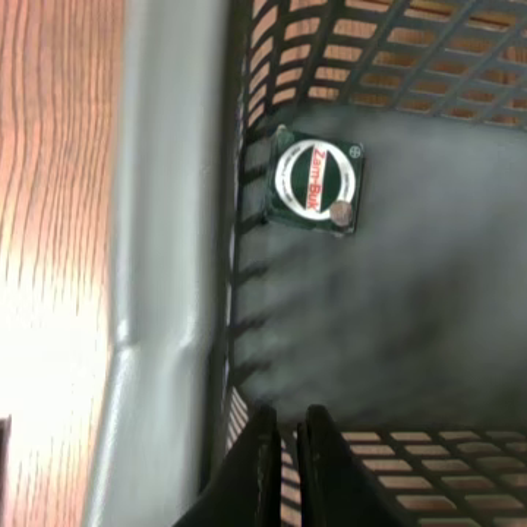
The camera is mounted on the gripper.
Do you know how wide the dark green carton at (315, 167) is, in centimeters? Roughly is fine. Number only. 6
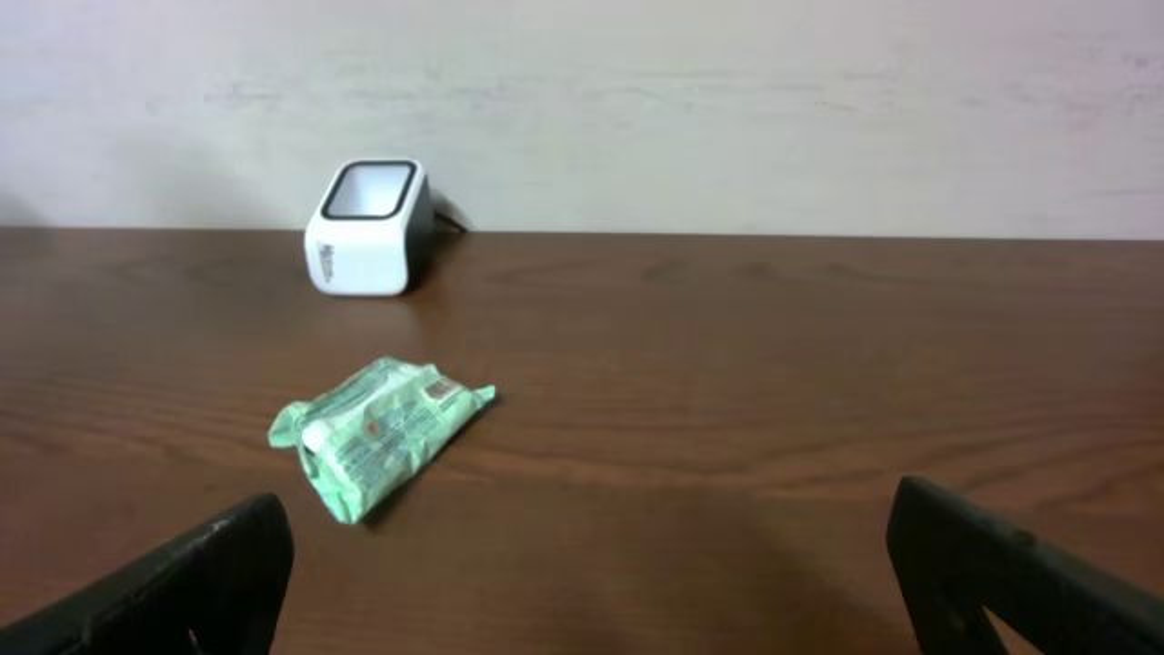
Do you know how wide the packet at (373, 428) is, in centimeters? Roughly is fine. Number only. 7
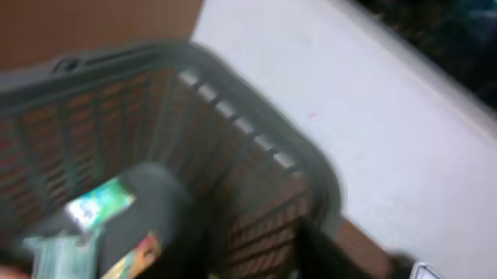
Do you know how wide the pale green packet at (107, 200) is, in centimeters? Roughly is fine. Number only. 5
